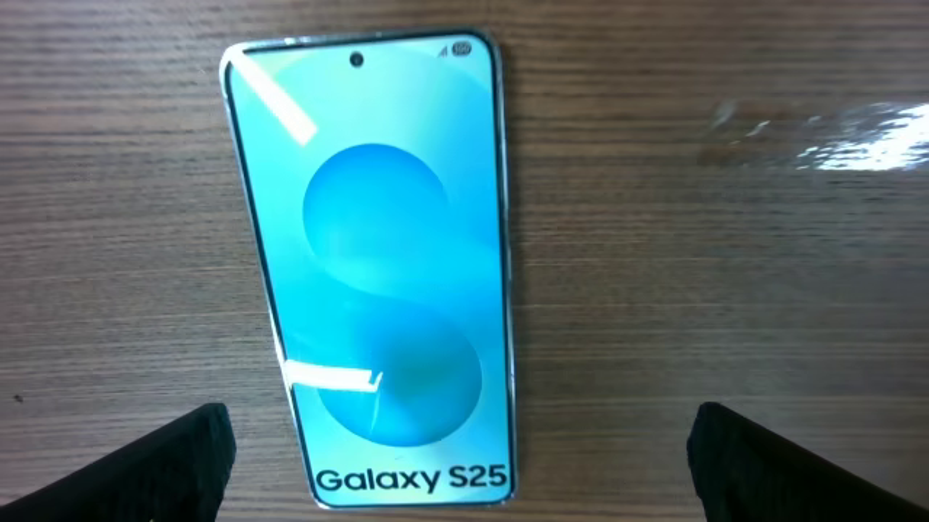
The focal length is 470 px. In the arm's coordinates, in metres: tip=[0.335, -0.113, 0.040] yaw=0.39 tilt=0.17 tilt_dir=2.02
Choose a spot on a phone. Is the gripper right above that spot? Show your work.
Phone: pixel (366, 110)
Going straight down, the gripper lands at: (464, 331)
Offset right in the image ≈ -0.026 m
Offset up in the image ≈ 0.061 m
Image right, in the arm's axes = (cos(yaw), sin(yaw)) = (cos(0.39), sin(0.39)) = (0.925, 0.380)
Image up, in the arm's axes = (-sin(yaw), cos(yaw)) = (-0.380, 0.925)
Move = offset right × image right + offset up × image up = -0.026 × (0.925, 0.380) + 0.061 × (-0.380, 0.925) = (-0.047, 0.047) m
Goal = tip + move = (0.335, -0.113) + (-0.047, 0.047) = (0.288, -0.066) m
Distance to move = √((-0.047)² + 0.047²) = 0.066 m
Lined up (within 0.02 m)? 0.066 ≥ 0.02, so no
